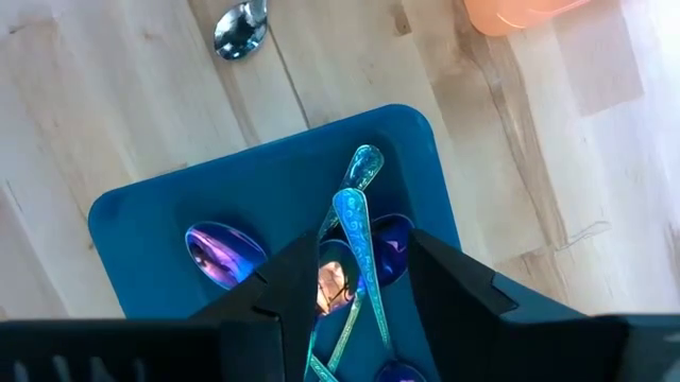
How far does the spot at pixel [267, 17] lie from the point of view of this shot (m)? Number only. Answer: 0.229
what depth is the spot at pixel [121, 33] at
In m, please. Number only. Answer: 0.232
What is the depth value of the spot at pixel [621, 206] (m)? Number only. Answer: 0.241
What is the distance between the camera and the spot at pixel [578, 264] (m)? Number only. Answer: 0.248
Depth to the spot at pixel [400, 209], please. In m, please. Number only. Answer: 0.241
